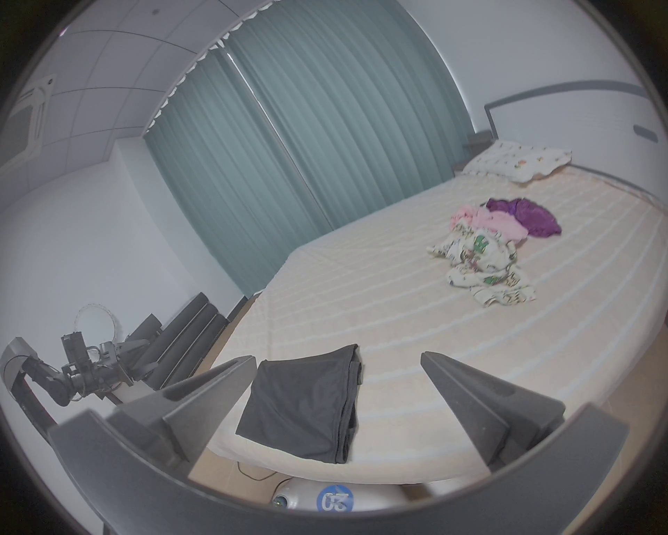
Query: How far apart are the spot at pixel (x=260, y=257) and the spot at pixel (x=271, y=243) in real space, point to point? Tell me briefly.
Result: They're about 27.3 cm apart.
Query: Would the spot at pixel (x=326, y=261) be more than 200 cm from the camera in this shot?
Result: no
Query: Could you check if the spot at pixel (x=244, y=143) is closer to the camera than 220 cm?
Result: yes
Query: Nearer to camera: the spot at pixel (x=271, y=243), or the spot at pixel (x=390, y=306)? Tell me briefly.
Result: The nearer one is the spot at pixel (x=390, y=306).
